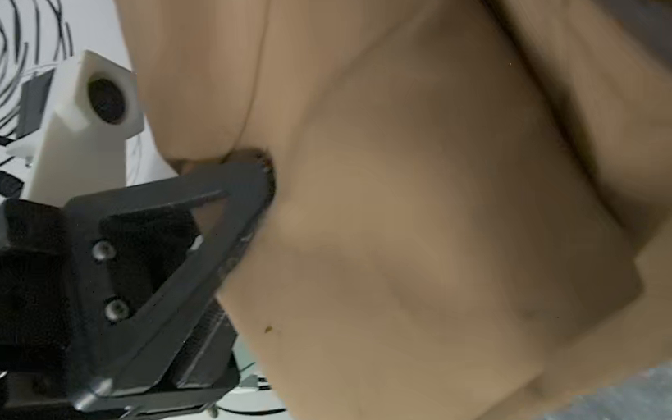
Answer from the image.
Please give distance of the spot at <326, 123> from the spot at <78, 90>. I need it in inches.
5.7 in
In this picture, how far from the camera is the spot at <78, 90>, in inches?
8.5 in
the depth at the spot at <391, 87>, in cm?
9.8 cm
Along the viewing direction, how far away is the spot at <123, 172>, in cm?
21.8 cm
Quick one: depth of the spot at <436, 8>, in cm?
9.4 cm
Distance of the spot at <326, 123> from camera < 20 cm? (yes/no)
yes
